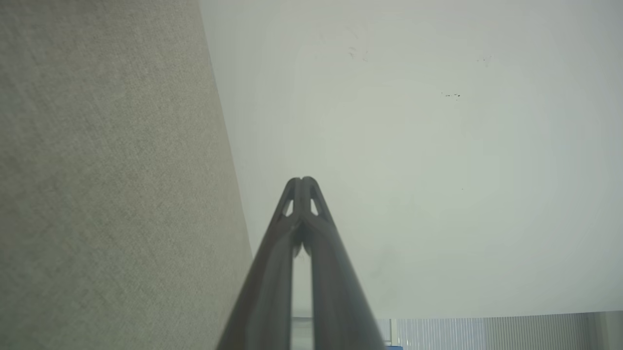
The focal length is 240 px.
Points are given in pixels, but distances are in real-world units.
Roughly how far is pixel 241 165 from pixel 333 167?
261 millimetres

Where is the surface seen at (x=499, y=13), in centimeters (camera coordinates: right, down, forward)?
(39.4, -32.2, 47.6)

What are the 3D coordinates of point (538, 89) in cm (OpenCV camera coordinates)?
(56.4, -19.4, 56.5)

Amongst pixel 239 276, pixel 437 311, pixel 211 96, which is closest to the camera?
pixel 211 96

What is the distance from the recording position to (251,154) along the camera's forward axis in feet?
2.16

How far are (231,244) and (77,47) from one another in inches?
12.90

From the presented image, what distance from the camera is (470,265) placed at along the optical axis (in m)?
0.88

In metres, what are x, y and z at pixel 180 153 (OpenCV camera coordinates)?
(-0.134, -0.014, 0.246)

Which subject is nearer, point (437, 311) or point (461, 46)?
point (461, 46)

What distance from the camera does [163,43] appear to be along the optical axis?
22.1 centimetres

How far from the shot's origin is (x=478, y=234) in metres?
0.87

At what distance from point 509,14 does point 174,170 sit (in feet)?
2.24

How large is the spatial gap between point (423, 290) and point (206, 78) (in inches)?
40.76

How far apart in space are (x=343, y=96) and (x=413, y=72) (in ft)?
0.54

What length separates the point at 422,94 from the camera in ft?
1.88

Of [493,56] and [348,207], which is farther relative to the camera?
[348,207]

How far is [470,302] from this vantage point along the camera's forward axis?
0.94m

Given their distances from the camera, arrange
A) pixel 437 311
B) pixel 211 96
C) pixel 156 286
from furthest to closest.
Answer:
pixel 437 311, pixel 211 96, pixel 156 286

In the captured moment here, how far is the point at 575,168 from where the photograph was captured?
2.304 ft

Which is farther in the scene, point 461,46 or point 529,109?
point 529,109

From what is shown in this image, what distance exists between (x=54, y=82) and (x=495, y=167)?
0.90 meters

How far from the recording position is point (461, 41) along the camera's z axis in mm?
507

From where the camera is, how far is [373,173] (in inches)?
27.68
